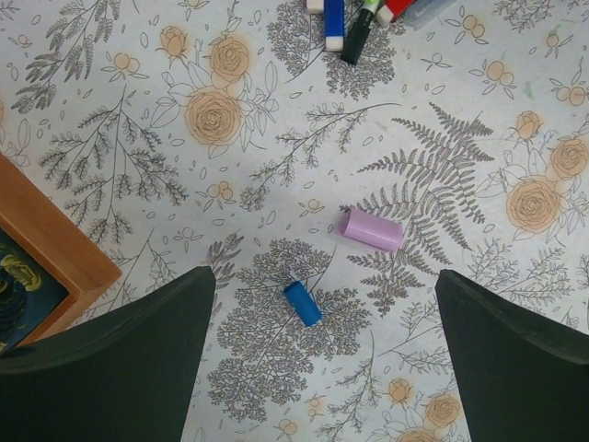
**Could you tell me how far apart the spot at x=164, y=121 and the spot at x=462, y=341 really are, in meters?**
0.246m.

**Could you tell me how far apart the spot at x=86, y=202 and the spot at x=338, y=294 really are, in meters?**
0.196m.

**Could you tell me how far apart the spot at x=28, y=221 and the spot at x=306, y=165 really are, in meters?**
0.183m.

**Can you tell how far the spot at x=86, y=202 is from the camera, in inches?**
11.8in.

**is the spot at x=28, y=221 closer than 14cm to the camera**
No.

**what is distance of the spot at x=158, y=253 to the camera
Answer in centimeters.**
30.2cm.

